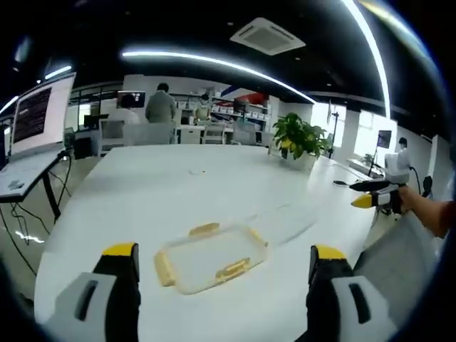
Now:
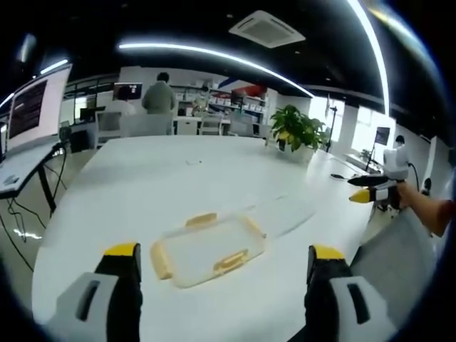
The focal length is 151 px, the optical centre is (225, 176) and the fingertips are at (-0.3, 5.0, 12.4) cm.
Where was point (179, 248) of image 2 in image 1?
[183, 256]
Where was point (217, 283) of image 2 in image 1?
[220, 290]
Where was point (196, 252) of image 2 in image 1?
[199, 260]
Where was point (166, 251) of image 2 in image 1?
[169, 259]
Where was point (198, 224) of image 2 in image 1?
[201, 233]
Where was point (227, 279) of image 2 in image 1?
[229, 286]
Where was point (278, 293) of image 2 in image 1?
[279, 299]
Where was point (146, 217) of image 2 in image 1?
[149, 226]
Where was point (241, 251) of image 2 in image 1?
[243, 260]
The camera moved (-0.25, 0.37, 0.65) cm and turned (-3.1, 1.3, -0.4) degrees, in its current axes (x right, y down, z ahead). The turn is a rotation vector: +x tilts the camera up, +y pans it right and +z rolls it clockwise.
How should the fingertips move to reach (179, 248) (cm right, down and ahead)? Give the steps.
Match in image 1: (183, 256)
Lens distortion: too large to triangulate
Depth ≈ 22.3 cm
Right of the camera ≈ -7.5 cm
Down from the camera ≈ 11.9 cm
Offset = (right, down, depth) - fingertips = (-7.5, 11.9, 22.3) - (-0.3, 5.0, 12.4) = (-7.2, 6.9, 9.9) cm
Is that point where the fingertips would close? no
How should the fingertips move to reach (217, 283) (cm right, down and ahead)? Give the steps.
Match in image 1: (220, 290)
Lens distortion: too large to triangulate
Depth ≈ 17.5 cm
Right of the camera ≈ -1.1 cm
Down from the camera ≈ 15.1 cm
Offset = (right, down, depth) - fingertips = (-1.1, 15.1, 17.5) - (-0.3, 5.0, 12.4) = (-0.8, 10.1, 5.1) cm
Is that point where the fingertips would close? no
